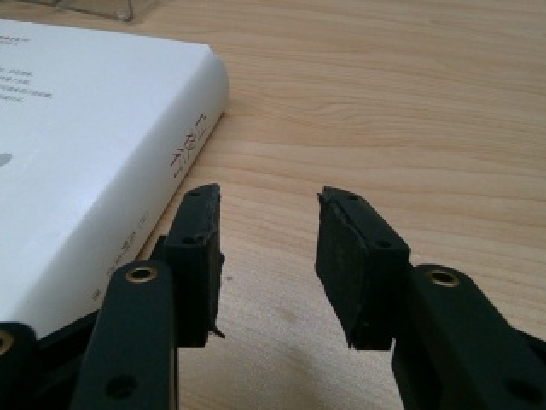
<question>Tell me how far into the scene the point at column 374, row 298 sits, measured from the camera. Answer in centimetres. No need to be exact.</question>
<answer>8 centimetres.</answer>
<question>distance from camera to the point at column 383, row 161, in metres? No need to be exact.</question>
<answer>0.19 metres.</answer>
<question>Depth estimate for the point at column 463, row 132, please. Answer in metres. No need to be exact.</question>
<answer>0.21 metres.</answer>
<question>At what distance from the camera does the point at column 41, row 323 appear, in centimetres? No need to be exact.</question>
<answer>10 centimetres.</answer>
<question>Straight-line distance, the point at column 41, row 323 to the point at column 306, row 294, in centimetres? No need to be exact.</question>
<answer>9 centimetres.</answer>
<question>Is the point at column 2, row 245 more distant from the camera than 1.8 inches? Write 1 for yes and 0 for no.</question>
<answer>1</answer>
